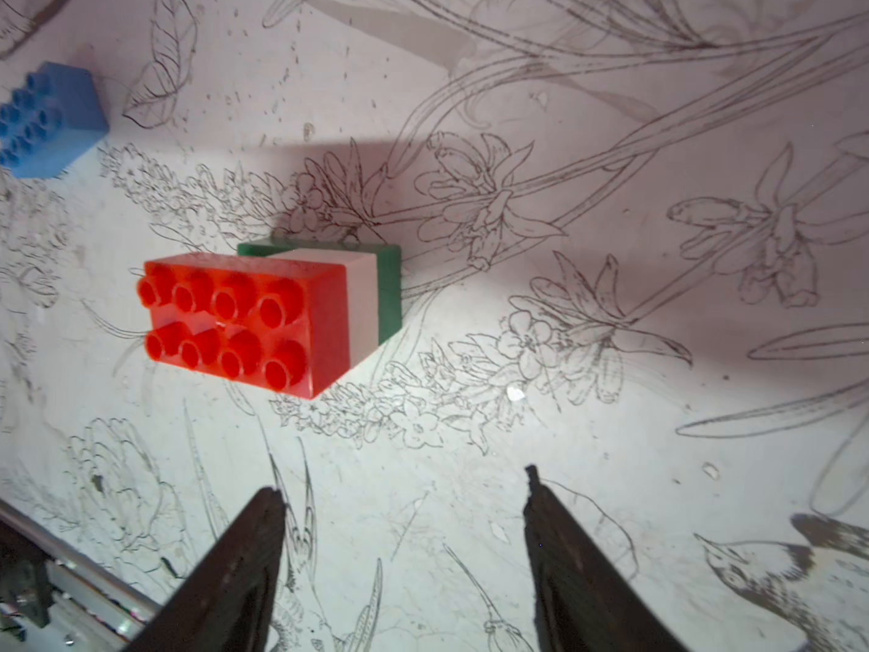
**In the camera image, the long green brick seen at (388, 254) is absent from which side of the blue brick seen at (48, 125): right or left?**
Left.

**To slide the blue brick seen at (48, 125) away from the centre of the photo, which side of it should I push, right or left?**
Right.

